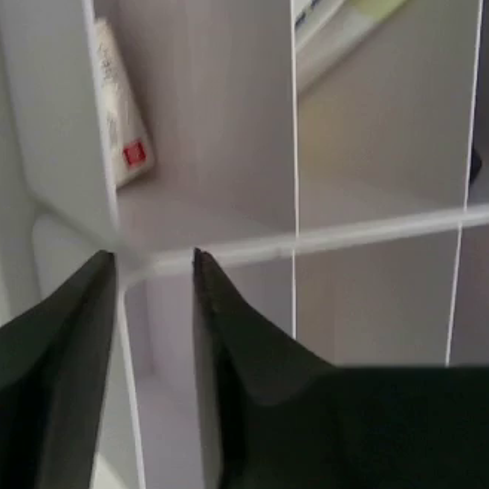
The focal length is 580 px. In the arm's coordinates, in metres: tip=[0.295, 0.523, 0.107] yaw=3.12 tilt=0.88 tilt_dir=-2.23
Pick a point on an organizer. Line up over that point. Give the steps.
Organizer: at (336, 208)
Going straight down, the gripper lands at: (92, 234)
Gap right in the image ~ 0.069 m
Gap up in the image ~ 0.006 m
Image right, in the arm's axes = (cos(yaw), sin(yaw)) = (cos(3.12), sin(3.12)) = (-1.000, 0.022)
Image up, in the arm's axes = (-sin(yaw), cos(yaw)) = (-0.022, -1.000)
Move = gap right * image right + gap up * image up = 0.069 * (-1.000, 0.022) + 0.006 * (-0.022, -1.000) = (-0.069, -0.004) m
Target = tip + move = (0.295, 0.523) + (-0.069, -0.004) = (0.226, 0.519) m
Length of the move = sqrt((-0.069)**2 + (-0.004)**2) = 0.069 m
Already lined up (within 0.02 m)? 0.069 >= 0.02, so no
